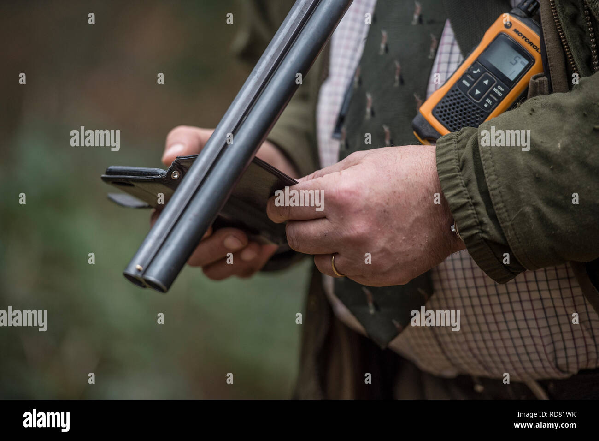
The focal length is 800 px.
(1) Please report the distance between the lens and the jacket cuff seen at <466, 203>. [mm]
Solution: around 510 millimetres
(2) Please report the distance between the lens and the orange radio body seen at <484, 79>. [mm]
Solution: around 571 millimetres
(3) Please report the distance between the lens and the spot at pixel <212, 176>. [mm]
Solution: around 476 millimetres
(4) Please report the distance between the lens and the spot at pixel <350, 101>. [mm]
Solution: around 687 millimetres
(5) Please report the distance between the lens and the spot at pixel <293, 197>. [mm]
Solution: around 539 millimetres
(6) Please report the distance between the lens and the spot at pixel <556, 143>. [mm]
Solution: around 499 millimetres
